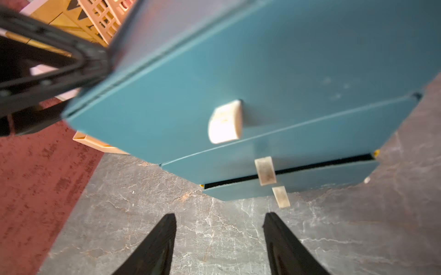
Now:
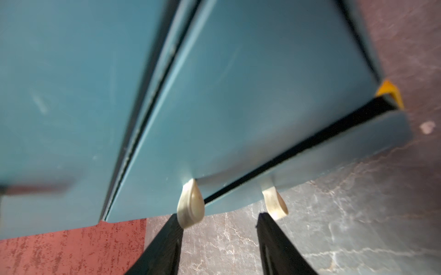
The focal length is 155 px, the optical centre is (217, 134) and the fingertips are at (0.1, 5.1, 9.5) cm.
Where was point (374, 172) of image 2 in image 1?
[337, 195]
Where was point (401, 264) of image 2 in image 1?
[340, 247]
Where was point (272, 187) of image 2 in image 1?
[282, 186]
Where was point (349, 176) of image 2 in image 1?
[323, 195]
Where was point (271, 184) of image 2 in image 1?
[282, 184]
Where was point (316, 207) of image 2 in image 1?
[297, 210]
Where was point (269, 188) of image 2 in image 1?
[280, 186]
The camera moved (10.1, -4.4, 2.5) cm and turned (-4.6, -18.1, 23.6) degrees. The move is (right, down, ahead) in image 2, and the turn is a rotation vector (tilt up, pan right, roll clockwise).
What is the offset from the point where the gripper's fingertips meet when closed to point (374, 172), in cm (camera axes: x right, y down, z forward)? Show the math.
Same point in image 1: (337, 195)
Lens distortion: small
Without the rotation = (337, 195) rotated by (4.6, 18.1, -23.6) degrees = (462, 117)
Shift in x = 462 - 374 = 88 px
Pixels from centre = 462 - 217 = 245 px
Depth = (focal length * move right - pixels from centre * move ahead) / shift = (155 * 10.1 - 245 * 2.5) / 88 = (1565.5 - 612.5) / 88 = 953 / 88 = 10.8 cm
Right of the camera ≈ 11.0 cm
Down from the camera ≈ 2.5 cm
Offset = (right, down, depth) - fingertips = (11.0, 2.5, 10.8) - (0.1, 5.1, 9.5) = (10.9, -2.6, 1.3) cm
Would the fingertips close on that exact spot? no
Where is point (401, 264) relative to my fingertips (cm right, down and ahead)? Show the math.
Same point in image 1: (340, 247)
Lens distortion: small
Without the rotation = (340, 247) rotated by (4.6, 18.1, -23.6) degrees = (496, 183)
Shift in x = 496 - 401 = 95 px
Pixels from centre = 496 - 217 = 279 px
Depth = (focal length * move right - pixels from centre * move ahead) / shift = (155 * 10.1 - 279 * 2.5) / 95 = (1565.5 - 697.5) / 95 = 868 / 95 = 9.1 cm
Right of the camera ≈ 10.8 cm
Down from the camera ≈ 7.1 cm
Offset = (right, down, depth) - fingertips = (10.8, 7.1, 9.1) - (0.1, 5.1, 9.5) = (10.7, 2.0, -0.4) cm
Would the fingertips close on that exact spot? no
